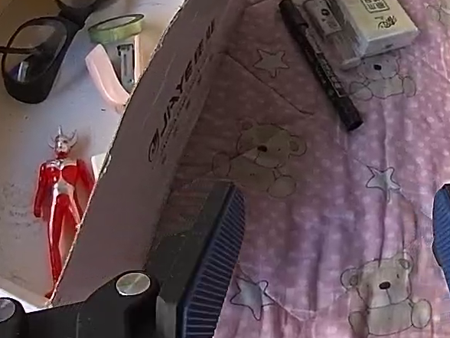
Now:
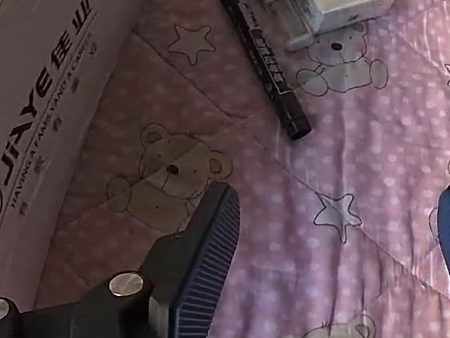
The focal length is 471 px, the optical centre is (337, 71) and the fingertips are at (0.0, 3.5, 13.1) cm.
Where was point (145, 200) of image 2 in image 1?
[242, 169]
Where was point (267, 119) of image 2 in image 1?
[329, 115]
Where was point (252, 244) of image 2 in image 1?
[323, 199]
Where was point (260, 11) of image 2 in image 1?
[320, 41]
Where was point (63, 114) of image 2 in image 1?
[185, 113]
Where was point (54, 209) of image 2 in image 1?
[170, 177]
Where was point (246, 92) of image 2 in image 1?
[313, 96]
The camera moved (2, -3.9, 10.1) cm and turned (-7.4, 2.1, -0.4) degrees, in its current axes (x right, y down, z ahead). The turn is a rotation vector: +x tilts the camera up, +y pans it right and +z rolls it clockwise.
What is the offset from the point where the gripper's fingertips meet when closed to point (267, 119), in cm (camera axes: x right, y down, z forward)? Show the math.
Same point in image 1: (329, 115)
Lens distortion: small
With the camera's turn undone = (329, 115) rotated by (7.4, -2.1, 0.4) degrees = (312, 54)
Disparity in y = 54 - 119 = -65 px
Pixels from centre = 54 - 71 = -17 px
Depth = (focal length × move down - pixels from centre × move ahead) / disparity = (471 × (-3.9) - (-17) × 10.1) / (-65) = (-1836.9 - (-171.7)) / (-65) = -1665.2 / (-65) = 25.6 cm
Right of the camera = (x - centre x) × depth / focal length = (267 - 337) × 25.6 / 471 = -3.8 cm
Down from the camera = (y - centre y) × depth / focal length = (119 - 71) × 25.6 / 471 = 2.6 cm
Offset = (right, down, depth) - fingertips = (-3.8, 2.6, 25.6) - (0.0, 3.5, 13.1) = (-3.8, -0.9, 12.5) cm
Between the fingers? no
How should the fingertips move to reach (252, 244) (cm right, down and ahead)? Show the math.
Same point in image 1: (323, 199)
Lens distortion: significant, but it mostly cancels in the depth
With the camera's turn undone = (323, 199) rotated by (7.4, -2.1, 0.4) degrees = (306, 136)
Disparity in y = 136 - 244 = -108 px
Pixels from centre = 136 - 71 = 65 px
Depth = (focal length × move down - pixels from centre × move ahead) / disparity = (471 × (-3.9) - 65 × 10.1) / (-108) = (-1836.9 - 656.5) / (-108) = -2493.4 / (-108) = 23.1 cm
Right of the camera ≈ -4.4 cm
Down from the camera ≈ 9.0 cm
Offset = (right, down, depth) - fingertips = (-4.4, 9.0, 23.1) - (0.0, 3.5, 13.1) = (-4.4, 5.5, 10.0) cm
Between the fingers? no
